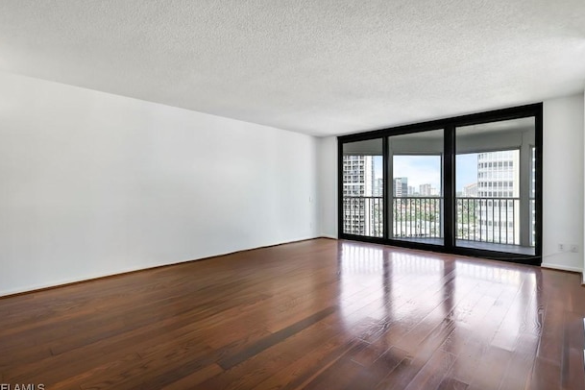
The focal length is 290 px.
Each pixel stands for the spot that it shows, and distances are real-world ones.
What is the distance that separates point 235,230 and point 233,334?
9.88 feet

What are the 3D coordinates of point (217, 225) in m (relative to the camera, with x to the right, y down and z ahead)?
(-1.27, 0.51, 4.81)

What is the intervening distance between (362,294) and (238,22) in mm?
2714

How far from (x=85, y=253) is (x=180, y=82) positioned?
7.73ft

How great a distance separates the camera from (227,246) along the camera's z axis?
4956 millimetres

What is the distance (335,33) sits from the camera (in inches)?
88.6

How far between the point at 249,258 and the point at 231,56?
3072 mm

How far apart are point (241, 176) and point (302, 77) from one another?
8.06 feet

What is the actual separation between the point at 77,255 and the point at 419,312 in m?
3.80

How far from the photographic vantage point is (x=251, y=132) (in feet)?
17.4

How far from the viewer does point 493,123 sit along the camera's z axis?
16.5 ft

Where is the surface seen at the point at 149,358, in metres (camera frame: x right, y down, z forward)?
(-0.94, 1.07, 1.85)

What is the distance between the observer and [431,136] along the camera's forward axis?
6.23 m

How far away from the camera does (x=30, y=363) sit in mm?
1788

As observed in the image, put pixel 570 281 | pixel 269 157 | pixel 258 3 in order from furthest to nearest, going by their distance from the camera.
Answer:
pixel 269 157, pixel 570 281, pixel 258 3

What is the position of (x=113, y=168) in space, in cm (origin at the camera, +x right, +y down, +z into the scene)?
(-232, -34, 367)

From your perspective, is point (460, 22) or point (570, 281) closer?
point (460, 22)

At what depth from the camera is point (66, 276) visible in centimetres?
330

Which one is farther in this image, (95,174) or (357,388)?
(95,174)

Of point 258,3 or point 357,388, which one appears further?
point 258,3

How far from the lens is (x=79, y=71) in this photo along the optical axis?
292 cm

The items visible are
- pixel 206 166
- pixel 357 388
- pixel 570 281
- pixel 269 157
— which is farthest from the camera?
pixel 269 157

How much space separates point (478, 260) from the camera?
14.5 feet
